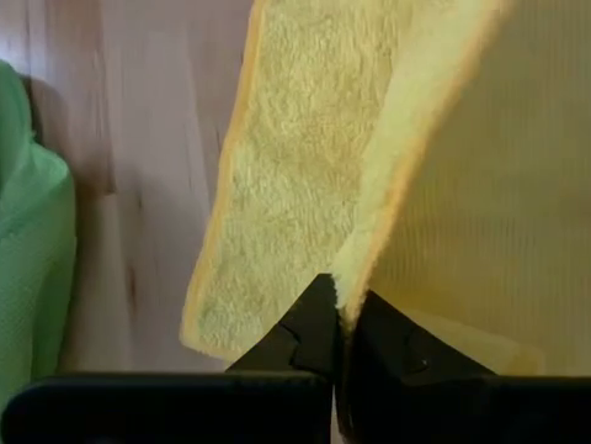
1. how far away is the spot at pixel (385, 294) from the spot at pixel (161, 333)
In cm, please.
~8.8 centimeters
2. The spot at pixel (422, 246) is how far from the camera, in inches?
~5.0 inches
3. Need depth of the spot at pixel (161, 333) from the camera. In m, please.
~0.155 meters
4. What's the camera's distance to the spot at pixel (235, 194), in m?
~0.151 meters
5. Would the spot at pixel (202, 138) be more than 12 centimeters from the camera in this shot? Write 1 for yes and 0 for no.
1
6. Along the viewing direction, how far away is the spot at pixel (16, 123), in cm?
~18.5 centimeters
